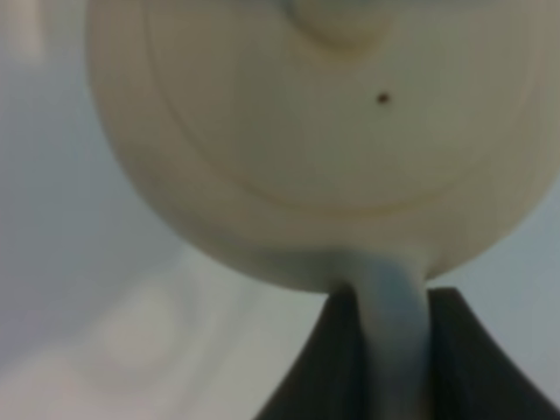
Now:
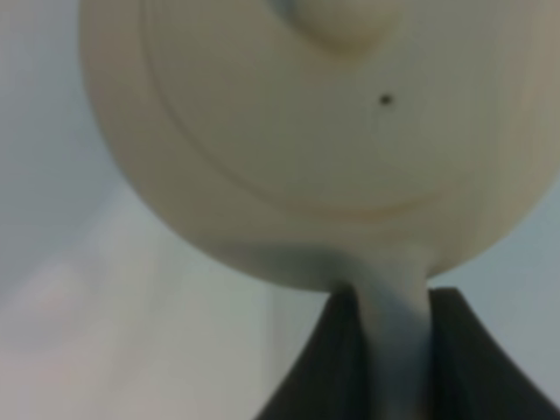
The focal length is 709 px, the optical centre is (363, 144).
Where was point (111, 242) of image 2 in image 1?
[201, 267]
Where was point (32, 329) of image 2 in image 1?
[114, 355]
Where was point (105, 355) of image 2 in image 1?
[184, 388]
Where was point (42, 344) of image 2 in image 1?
[123, 372]
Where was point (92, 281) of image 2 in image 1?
[179, 308]
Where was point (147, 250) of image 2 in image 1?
[235, 278]
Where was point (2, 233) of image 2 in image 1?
[95, 250]
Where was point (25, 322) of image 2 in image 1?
[108, 347]
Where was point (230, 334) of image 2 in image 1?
hidden
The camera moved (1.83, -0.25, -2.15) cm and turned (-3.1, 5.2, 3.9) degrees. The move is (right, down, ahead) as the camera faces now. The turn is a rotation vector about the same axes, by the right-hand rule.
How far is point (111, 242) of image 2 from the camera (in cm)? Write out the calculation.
In image 1: (201, 267)
Lens distortion: small
Without the rotation = (201, 267) rotated by (3.1, -5.2, -3.9) degrees = (141, 243)
Disparity in x = 141 − 111 = 30 px
Pixels from centre = 141 − 363 = -222 px
Depth = (focal length × move right − pixels from centre × move ahead) ÷ disparity = (709 × 1.83 − (-222) × (-2.15)) ÷ 30 = (1297.47 − 477.3) ÷ 30 = 820.17 ÷ 30 = 27.3 cm
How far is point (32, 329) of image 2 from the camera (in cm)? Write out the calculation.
In image 1: (114, 355)
Lens distortion: small
Without the rotation = (114, 355) rotated by (3.1, -5.2, -3.9) degrees = (58, 340)
Disparity in x = 58 − 32 = 26 px
Pixels from centre = 58 − 363 = -305 px
Depth = (focal length × move right − pixels from centre × move ahead) ÷ disparity = (709 × 1.83 − (-305) × (-2.15)) ÷ 26 = (1297.47 − 655.75) ÷ 26 = 641.72 ÷ 26 = 24.7 cm
